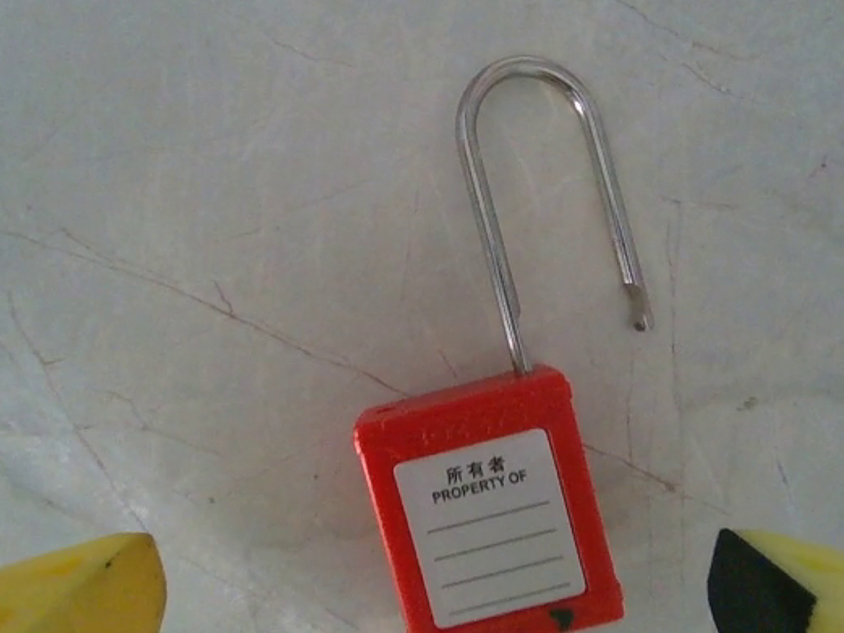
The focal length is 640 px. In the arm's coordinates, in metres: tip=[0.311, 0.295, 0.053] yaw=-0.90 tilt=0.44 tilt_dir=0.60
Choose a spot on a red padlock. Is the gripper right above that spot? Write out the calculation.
Red padlock: pixel (475, 468)
Going straight down, the gripper lands at: (432, 527)
Gap right in the picture ≈ 0.007 m
Gap up in the picture ≈ 0.011 m
Picture right, in the arm's axes = (cos(yaw), sin(yaw)) = (cos(-0.90), sin(-0.90)) = (0.622, -0.783)
Picture up, in the arm's axes = (-sin(yaw), cos(yaw)) = (0.783, 0.622)
Move = gap right × picture right + gap up × picture up = 0.007 × (0.622, -0.783) + 0.011 × (0.783, 0.622) = (0.013, 0.001) m
New position = tip + move = (0.311, 0.295) + (0.013, 0.001) = (0.324, 0.296) m
Length of the move = √(0.013² + 0.001²) = 0.013 m
Lined up (within 0.02 m)? 0.013 < 0.02, so yes
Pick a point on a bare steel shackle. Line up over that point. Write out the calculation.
Bare steel shackle: pixel (540, 68)
Going straight down, the gripper lands at: (432, 527)
Gap right in the picture ≈ 0.023 m
Gap up in the picture ≈ 0.085 m
Picture right, in the arm's axes = (cos(yaw), sin(yaw)) = (cos(-0.90), sin(-0.90)) = (0.622, -0.783)
Picture up, in the arm's axes = (-sin(yaw), cos(yaw)) = (0.783, 0.622)
Move = gap right × picture right + gap up × picture up = 0.023 × (0.622, -0.783) + 0.085 × (0.783, 0.622) = (0.081, 0.035) m
New position = tip + move = (0.311, 0.295) + (0.081, 0.035) = (0.392, 0.330) m
Length of the move = √(0.081² + 0.035²) = 0.088 m
Lined up before the move (within 0.02 m)? 0.088 ≥ 0.02, so no
